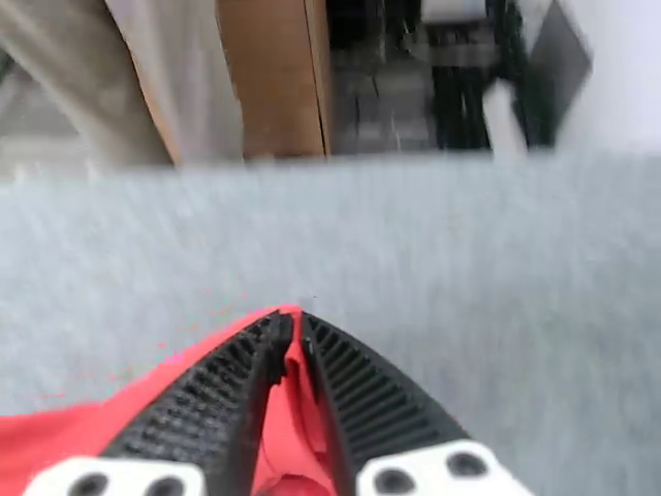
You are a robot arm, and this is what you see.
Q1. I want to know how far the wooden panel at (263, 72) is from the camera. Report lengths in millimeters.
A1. 1002 millimeters.

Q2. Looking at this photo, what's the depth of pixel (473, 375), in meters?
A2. 0.334 meters.

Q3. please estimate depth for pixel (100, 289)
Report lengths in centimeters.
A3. 45.4 centimeters.

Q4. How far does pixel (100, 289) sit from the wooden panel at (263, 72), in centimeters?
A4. 68.9 centimeters.

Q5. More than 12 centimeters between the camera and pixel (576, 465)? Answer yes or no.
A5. Yes.

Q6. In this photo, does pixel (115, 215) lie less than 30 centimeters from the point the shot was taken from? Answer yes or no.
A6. No.

